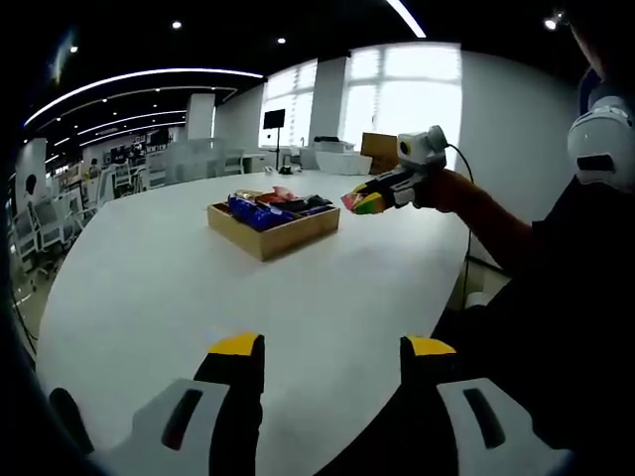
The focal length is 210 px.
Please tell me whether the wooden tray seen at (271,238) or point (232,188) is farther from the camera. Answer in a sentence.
Between the wooden tray seen at (271,238) and point (232,188), the greater distance from the camera belongs to point (232,188).
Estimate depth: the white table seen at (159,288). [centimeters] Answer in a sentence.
The white table seen at (159,288) is at a depth of 20 centimeters.
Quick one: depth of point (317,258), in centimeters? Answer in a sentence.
In this image, the depth of point (317,258) is roughly 33 centimeters.
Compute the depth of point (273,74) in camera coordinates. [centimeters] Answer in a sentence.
From where the picture was taken, point (273,74) is about 330 centimeters away.
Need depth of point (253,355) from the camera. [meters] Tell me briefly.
The camera is separated from point (253,355) by 0.08 meters.
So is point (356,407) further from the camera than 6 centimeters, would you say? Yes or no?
Yes.
